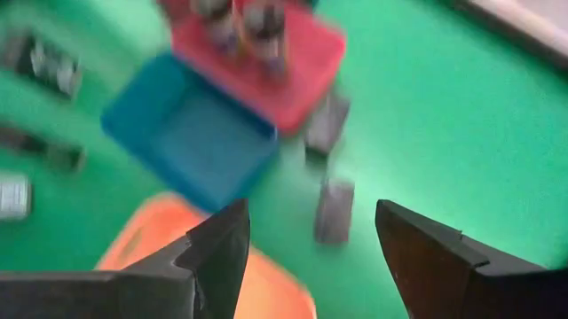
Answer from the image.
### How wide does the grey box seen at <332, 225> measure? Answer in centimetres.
Roughly 3.2 centimetres.

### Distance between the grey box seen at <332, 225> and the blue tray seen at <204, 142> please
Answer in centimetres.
It comes to 20.8 centimetres.

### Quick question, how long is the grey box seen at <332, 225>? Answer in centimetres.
5.6 centimetres, roughly.

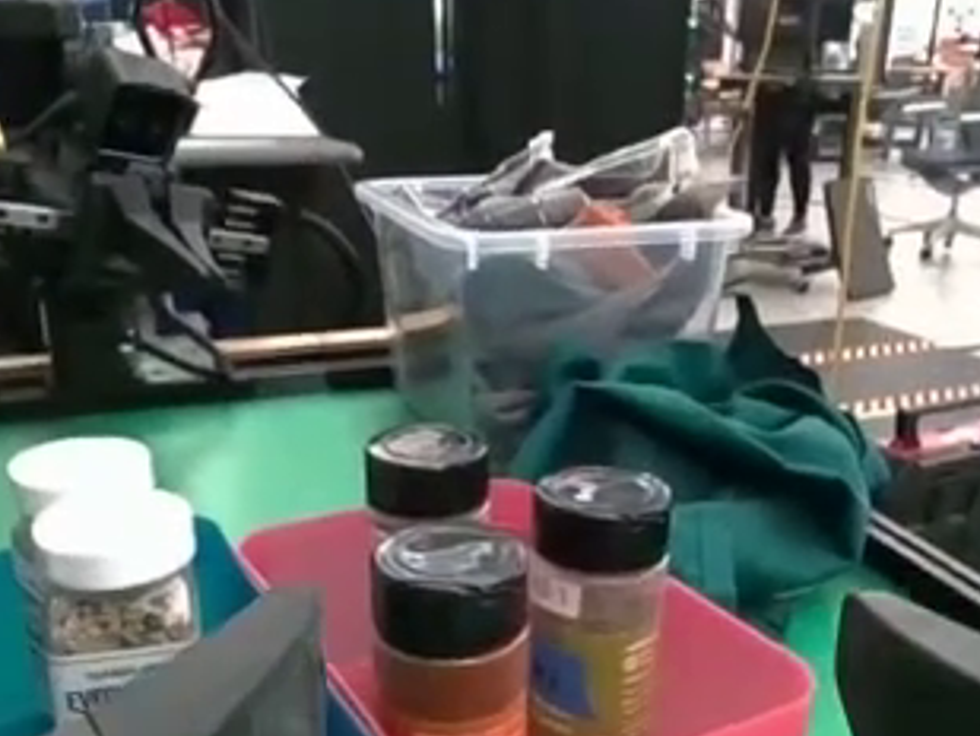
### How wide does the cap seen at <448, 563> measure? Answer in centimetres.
Roughly 4.2 centimetres.

